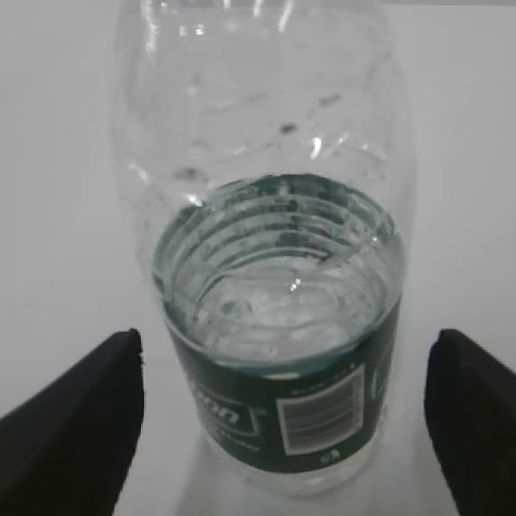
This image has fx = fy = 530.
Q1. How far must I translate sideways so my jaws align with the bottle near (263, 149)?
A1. 0.6 centimeters left

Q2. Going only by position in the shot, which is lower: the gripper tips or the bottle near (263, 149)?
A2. the gripper tips

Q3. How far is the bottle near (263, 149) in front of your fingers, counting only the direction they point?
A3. 18.5 centimeters

